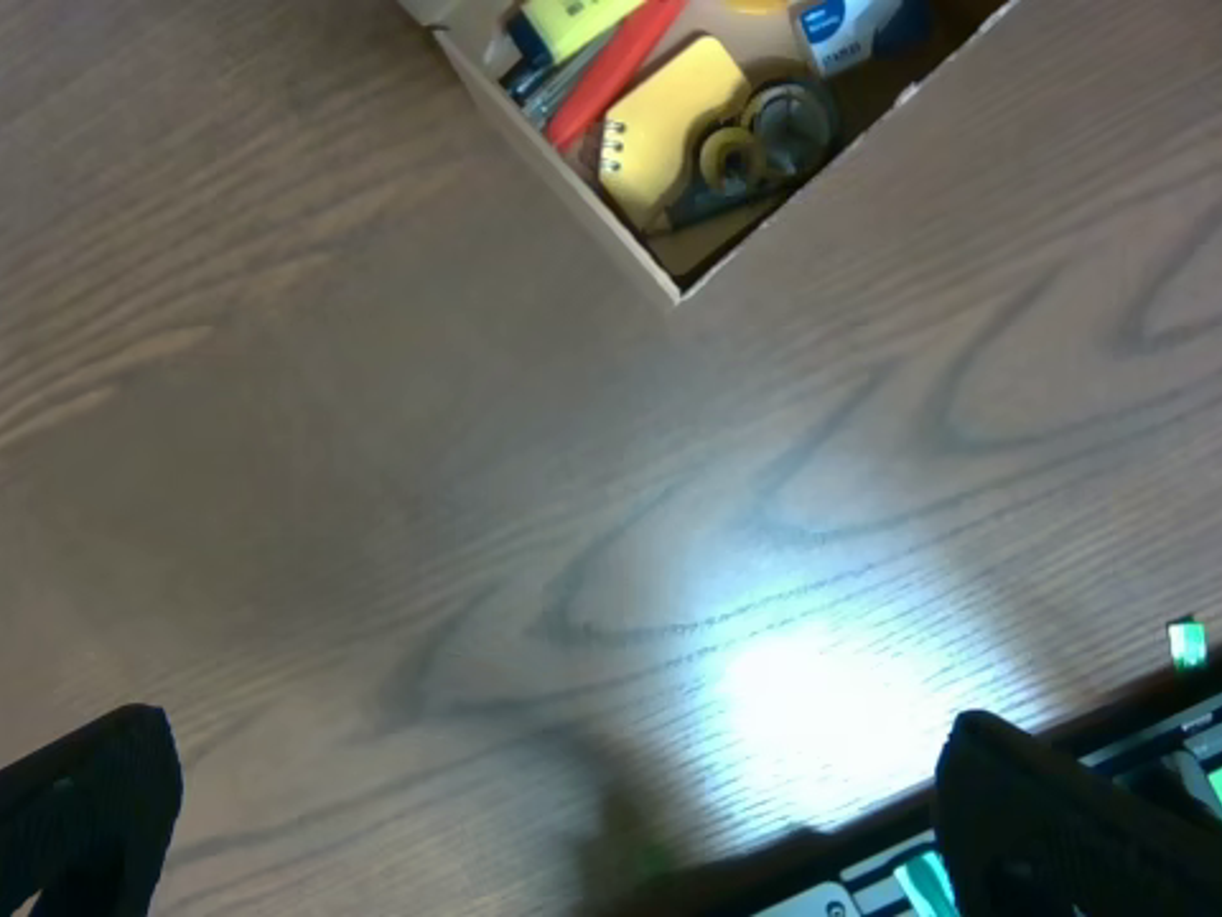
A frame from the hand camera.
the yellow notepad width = 3.9cm
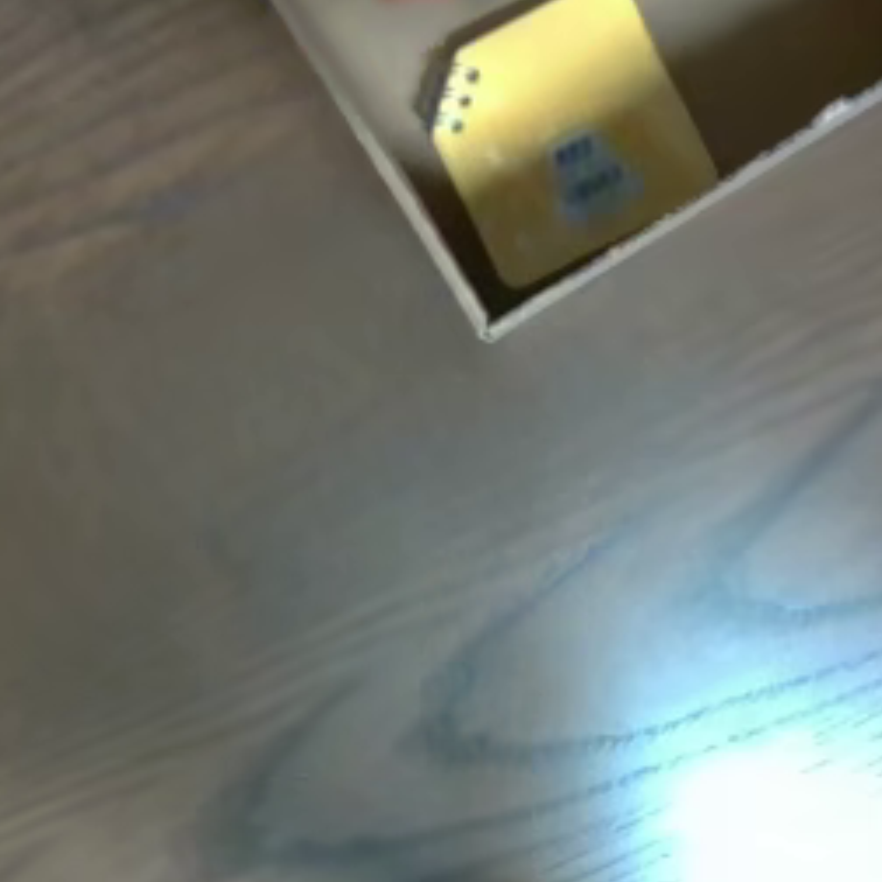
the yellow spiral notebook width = 8.0cm
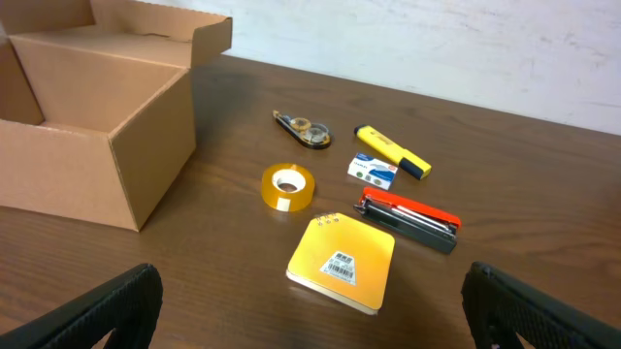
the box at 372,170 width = 3.0cm
